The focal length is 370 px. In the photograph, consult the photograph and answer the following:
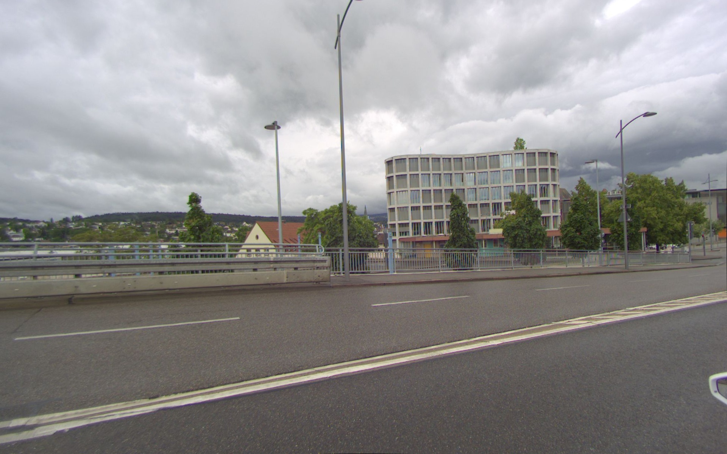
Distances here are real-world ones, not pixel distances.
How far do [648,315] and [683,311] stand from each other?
1089mm

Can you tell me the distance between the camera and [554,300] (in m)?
8.69

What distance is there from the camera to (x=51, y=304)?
7.89 metres

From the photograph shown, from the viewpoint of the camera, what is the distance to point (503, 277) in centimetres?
1498

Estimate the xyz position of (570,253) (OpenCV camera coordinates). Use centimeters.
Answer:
(1217, 136, 2224)

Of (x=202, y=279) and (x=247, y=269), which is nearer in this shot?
(x=202, y=279)

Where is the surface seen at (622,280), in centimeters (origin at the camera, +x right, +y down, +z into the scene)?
(934, 178, 1357)

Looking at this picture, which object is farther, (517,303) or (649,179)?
(649,179)

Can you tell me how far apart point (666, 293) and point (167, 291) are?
1304 centimetres

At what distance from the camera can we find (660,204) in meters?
50.8

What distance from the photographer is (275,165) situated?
47.8 feet

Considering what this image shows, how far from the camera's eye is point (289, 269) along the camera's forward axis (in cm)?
1091

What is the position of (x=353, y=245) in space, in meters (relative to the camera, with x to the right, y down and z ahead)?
(-0.51, 0.59, 14.49)

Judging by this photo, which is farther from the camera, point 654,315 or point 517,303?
point 517,303

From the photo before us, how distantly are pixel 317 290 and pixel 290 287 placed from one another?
858 millimetres

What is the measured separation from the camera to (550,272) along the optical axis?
1729cm

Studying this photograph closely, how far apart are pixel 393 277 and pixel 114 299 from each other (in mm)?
8154

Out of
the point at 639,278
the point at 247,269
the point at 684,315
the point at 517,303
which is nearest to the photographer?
the point at 684,315

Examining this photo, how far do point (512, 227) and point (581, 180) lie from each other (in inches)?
1843

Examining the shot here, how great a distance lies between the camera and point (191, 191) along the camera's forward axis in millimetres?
12610

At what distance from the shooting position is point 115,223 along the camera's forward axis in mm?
54700

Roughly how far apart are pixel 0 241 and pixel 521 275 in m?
16.4

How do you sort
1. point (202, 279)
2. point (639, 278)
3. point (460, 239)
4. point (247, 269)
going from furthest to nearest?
point (460, 239)
point (639, 278)
point (247, 269)
point (202, 279)
